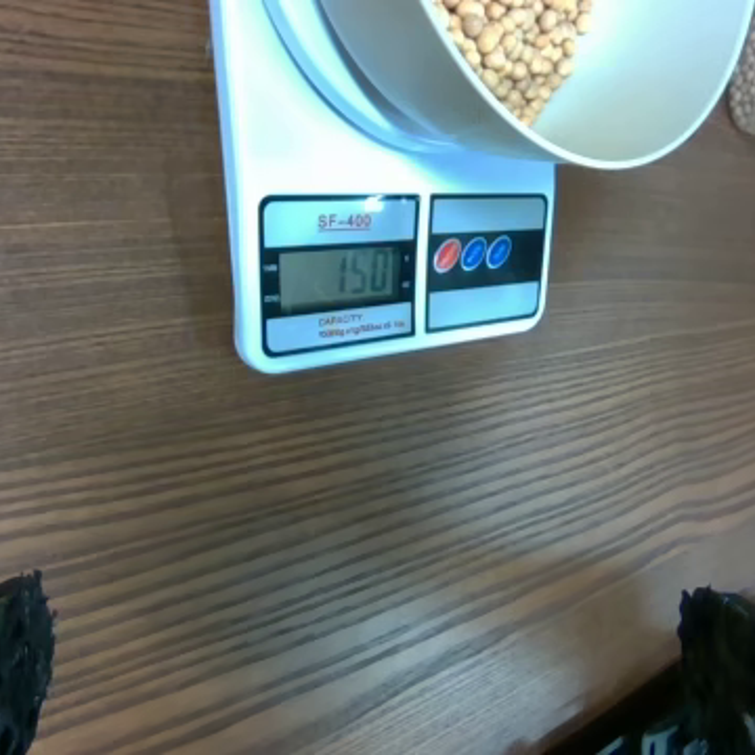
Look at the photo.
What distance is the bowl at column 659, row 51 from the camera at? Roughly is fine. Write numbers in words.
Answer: ten inches
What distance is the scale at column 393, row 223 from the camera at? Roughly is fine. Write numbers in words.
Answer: ten inches
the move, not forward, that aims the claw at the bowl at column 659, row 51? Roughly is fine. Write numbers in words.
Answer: right four inches / up three inches
